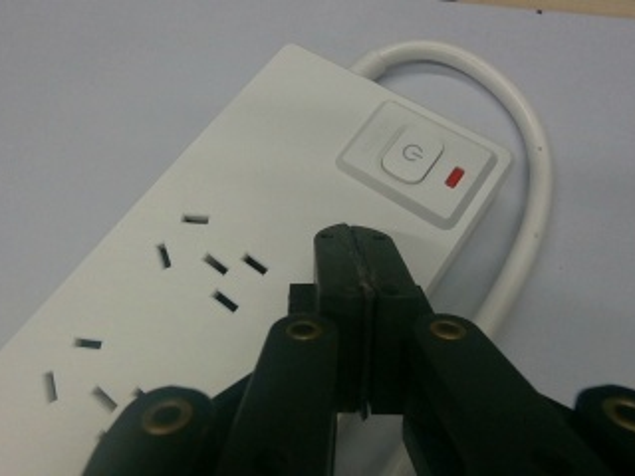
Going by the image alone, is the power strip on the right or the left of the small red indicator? left
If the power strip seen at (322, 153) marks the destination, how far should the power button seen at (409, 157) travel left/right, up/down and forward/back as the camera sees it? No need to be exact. left: 1 in, up: 0 in and forward: 0 in
